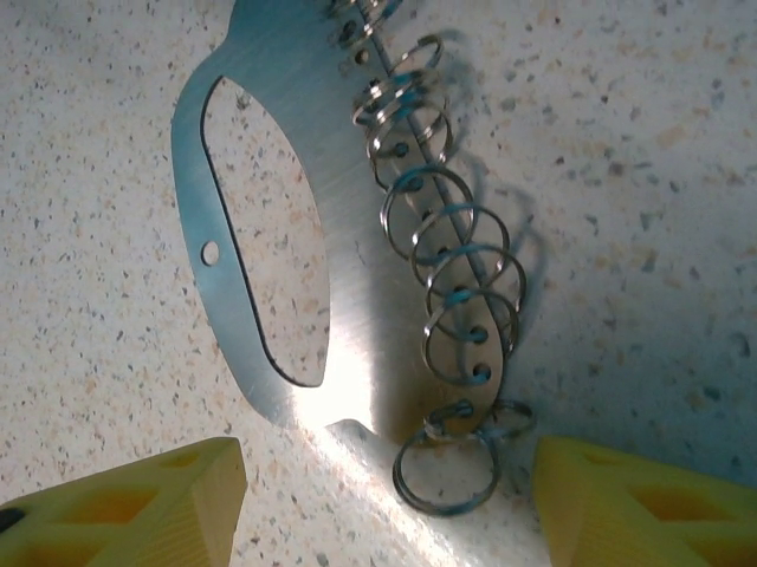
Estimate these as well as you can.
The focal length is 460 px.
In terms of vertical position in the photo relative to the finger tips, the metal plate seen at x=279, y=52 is further up.
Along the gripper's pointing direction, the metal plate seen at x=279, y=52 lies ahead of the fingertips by 8.8 cm.
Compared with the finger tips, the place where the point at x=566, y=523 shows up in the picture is lower.
